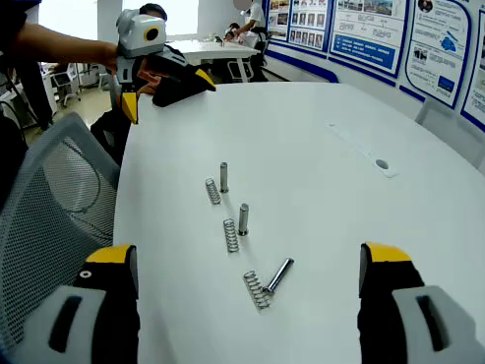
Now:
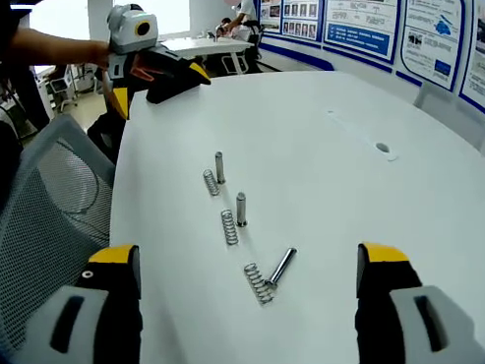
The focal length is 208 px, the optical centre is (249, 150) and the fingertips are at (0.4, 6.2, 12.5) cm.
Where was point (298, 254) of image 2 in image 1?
[296, 264]
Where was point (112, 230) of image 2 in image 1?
[116, 232]
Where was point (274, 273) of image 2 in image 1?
[272, 280]
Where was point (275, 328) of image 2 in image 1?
[271, 332]
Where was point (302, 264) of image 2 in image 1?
[299, 273]
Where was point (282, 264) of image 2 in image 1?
[280, 272]
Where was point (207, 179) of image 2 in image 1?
[209, 187]
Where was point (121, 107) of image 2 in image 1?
[130, 112]
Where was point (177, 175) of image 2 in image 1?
[180, 181]
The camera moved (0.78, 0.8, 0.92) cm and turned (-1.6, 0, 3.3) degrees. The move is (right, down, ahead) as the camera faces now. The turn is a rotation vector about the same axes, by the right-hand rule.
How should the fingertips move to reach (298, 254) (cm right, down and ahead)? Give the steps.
Same point in image 1: (296, 264)
Lens distortion: too large to triangulate
Depth ~ 23.7 cm
Right of the camera ~ 6.3 cm
Down from the camera ~ 13.4 cm
From the fingertips = (right, down, depth) - fingertips = (6.3, 13.4, 23.7) - (0.4, 6.2, 12.5) = (5.9, 7.2, 11.2) cm
Between the fingers? no
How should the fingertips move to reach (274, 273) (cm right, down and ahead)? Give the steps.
Same point in image 1: (272, 280)
Lens distortion: too large to triangulate
Depth ~ 21.0 cm
Right of the camera ~ 2.9 cm
Down from the camera ~ 14.2 cm
From the fingertips = (right, down, depth) - fingertips = (2.9, 14.2, 21.0) - (0.4, 6.2, 12.5) = (2.5, 8.0, 8.5) cm
Between the fingers? no
